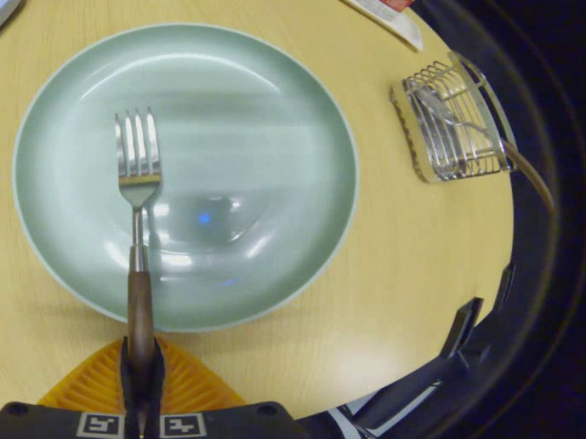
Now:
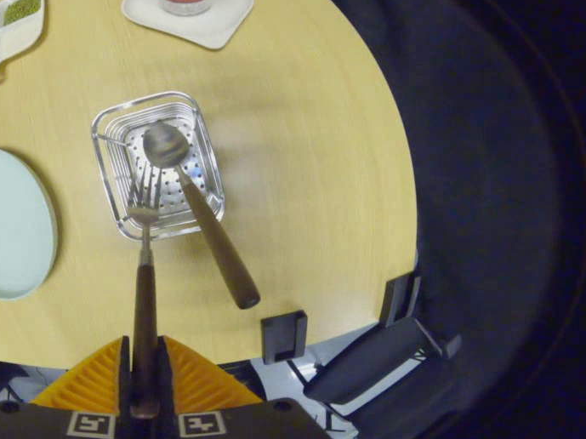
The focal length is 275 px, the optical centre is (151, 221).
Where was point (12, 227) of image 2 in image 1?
[231, 174]
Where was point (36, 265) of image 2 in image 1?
[277, 253]
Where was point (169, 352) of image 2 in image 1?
on the gripper
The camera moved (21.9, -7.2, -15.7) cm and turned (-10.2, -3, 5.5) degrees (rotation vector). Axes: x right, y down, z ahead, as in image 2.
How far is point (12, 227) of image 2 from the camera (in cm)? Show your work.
In image 1: (231, 174)
Lens distortion: too large to triangulate
Depth by eye ≈ 30.2 cm
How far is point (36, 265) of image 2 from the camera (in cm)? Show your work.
In image 1: (277, 253)
Lens distortion: too large to triangulate
Depth by eye ≈ 30.3 cm
